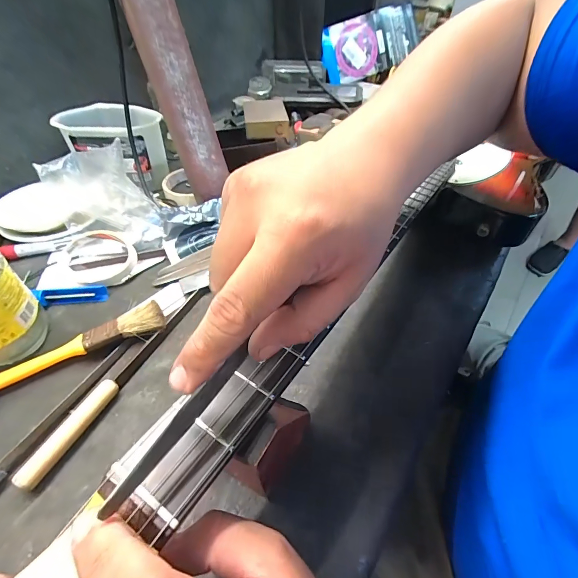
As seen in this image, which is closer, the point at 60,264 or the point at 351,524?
the point at 351,524

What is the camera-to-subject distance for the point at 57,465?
0.842ft

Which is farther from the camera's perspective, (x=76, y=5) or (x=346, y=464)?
(x=76, y=5)

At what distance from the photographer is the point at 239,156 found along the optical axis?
55.6 centimetres

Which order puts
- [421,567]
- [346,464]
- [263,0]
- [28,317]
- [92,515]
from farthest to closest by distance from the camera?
[263,0], [421,567], [28,317], [346,464], [92,515]

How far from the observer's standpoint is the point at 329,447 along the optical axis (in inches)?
10.53

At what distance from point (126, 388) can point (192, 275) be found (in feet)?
0.46

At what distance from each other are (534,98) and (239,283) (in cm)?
29.3

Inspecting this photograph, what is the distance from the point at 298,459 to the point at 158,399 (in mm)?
133

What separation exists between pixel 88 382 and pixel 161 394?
0.218ft

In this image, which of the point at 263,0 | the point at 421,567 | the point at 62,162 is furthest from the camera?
the point at 263,0

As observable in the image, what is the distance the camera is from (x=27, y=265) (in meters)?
0.40

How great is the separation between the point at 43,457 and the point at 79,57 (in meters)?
0.48

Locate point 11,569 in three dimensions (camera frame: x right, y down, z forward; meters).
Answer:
(-0.181, 0.183, 0.215)

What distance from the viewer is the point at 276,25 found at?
0.62m

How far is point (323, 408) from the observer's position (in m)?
0.29

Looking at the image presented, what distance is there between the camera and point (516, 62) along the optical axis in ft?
0.93

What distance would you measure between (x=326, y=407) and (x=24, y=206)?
0.45m

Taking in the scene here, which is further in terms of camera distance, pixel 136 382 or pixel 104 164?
pixel 104 164

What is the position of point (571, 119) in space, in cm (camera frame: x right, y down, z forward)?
(21.2, -12.7, 24.7)

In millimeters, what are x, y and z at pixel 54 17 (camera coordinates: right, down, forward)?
(-282, -325, 395)

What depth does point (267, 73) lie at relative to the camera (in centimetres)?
70.7

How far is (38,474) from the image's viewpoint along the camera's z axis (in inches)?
9.58
